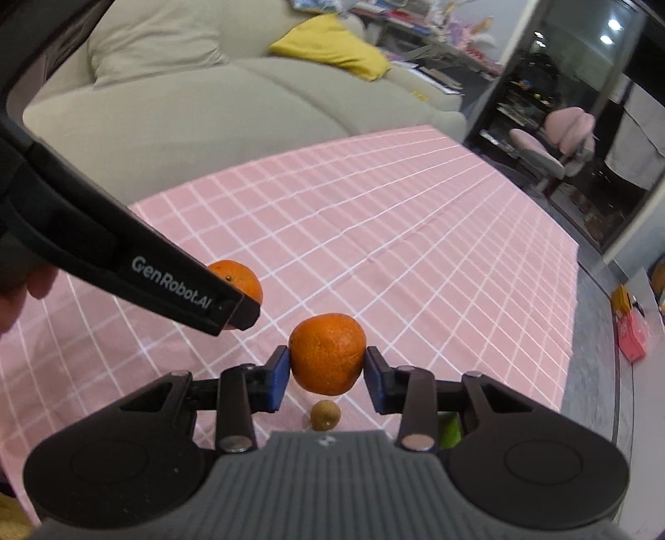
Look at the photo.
**Question:** How far away does the small brown fruit @ [326, 414] sit from the point where this was shot? Give it in mm.
**Answer:** 222 millimeters from the camera.

**Question:** Pixel [539, 277] and pixel [422, 325]: which is further from the camera?
**Answer:** My answer is pixel [539, 277].

**Question:** Estimate depth: pixel [402, 126]. Give it in mm.
**Answer:** It's 809 millimeters away.

